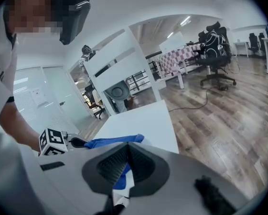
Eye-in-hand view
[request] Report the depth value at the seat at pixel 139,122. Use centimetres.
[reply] 31.3 cm
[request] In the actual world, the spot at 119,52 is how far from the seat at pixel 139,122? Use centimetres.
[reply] 36.3 cm
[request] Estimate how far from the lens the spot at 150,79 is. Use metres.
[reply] 0.350 m
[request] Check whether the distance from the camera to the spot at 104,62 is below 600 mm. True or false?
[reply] true
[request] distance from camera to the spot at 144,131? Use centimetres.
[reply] 25.5 cm
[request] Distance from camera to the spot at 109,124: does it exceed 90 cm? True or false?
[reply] false
